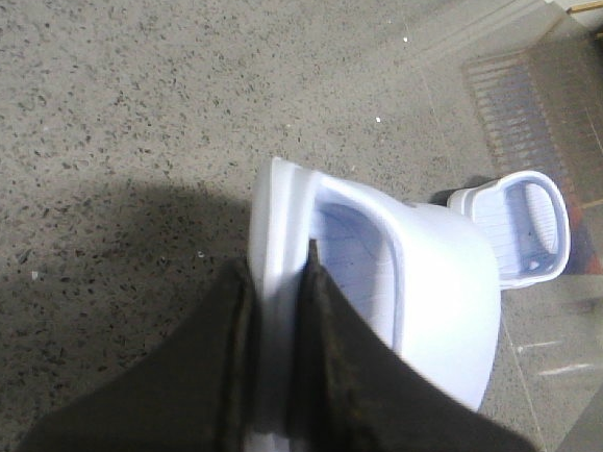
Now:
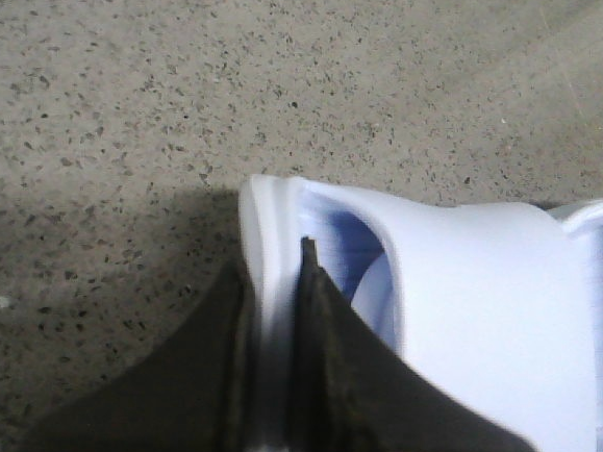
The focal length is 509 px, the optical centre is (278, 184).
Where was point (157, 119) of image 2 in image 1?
[129, 127]
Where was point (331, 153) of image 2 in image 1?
[257, 150]
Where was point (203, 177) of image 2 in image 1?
[166, 173]
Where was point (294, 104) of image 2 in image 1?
[228, 111]
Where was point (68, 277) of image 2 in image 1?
[78, 255]
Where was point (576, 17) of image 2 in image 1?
[432, 29]
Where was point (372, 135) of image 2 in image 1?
[285, 135]
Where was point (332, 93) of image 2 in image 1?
[255, 101]
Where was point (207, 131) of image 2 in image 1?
[166, 136]
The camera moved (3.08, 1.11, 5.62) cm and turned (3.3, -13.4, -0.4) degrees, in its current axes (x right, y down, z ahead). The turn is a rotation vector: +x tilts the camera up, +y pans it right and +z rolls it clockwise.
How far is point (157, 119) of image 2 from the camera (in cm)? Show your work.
Match in image 1: (129, 127)
Lens distortion: small
Corrected for the turn = (129, 127) rotated by (-3.3, 13.4, 0.4) degrees = (253, 158)
Disparity in x = 253 - 157 = 96 px
Pixels from centre = 253 - 278 = -25 px
Depth = (focal length * move right - pixels from centre * move ahead) / disparity = (509 * 3.08 - (-25) * 5.62) / 96 = (1567.72 - (-140.5)) / 96 = 1708.22 / 96 = 17.8 cm
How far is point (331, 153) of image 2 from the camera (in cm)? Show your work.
Match in image 1: (257, 150)
Lens distortion: small
Corrected for the turn = (257, 150) rotated by (-3.3, 13.4, 0.4) degrees = (377, 179)
Disparity in x = 377 - 331 = 46 px
Pixels from centre = 377 - 278 = 99 px
Depth = (focal length * move right - pixels from centre * move ahead) / disparity = (509 * 3.08 - 99 * 5.62) / 46 = (1567.72 - 556.38) / 46 = 1011.34 / 46 = 22.0 cm
